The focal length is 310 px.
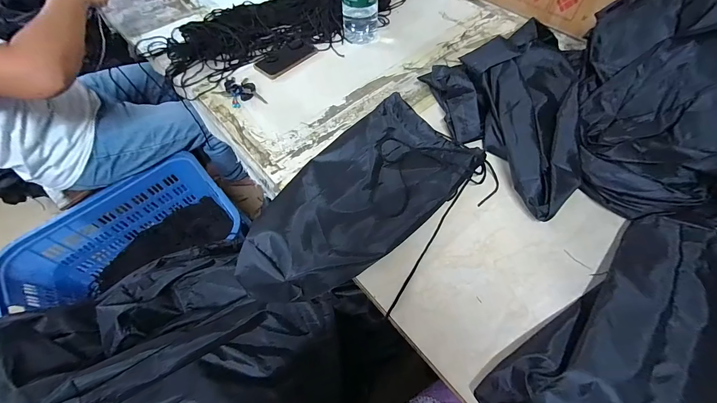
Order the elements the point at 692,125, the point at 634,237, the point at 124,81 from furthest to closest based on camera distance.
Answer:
the point at 124,81 → the point at 692,125 → the point at 634,237

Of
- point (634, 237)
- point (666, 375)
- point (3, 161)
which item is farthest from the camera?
point (3, 161)

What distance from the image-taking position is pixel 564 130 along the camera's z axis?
560mm

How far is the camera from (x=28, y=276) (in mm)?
868

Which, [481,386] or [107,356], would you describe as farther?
[107,356]

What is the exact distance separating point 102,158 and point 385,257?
33.72 inches

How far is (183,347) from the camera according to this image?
0.47 meters

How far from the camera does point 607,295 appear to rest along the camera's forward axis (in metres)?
0.42

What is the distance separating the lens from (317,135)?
644mm

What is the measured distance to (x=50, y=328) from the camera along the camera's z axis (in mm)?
534

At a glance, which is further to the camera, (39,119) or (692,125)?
(39,119)

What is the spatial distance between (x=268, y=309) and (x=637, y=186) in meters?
0.67

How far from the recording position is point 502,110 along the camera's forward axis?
587mm

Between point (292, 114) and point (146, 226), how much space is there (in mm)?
792

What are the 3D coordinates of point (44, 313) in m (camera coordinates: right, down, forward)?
(-0.563, 0.200, 0.547)

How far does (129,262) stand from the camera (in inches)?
43.77

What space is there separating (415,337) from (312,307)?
10.27 inches

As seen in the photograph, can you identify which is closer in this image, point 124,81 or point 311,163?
point 311,163

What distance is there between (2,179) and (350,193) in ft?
4.59

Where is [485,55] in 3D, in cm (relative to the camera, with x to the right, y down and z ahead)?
(26.3, -30.3, 63.2)

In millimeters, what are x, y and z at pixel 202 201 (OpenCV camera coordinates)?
(-598, 1, 1168)

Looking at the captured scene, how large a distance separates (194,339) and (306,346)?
0.22 m

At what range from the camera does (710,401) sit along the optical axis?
366 mm
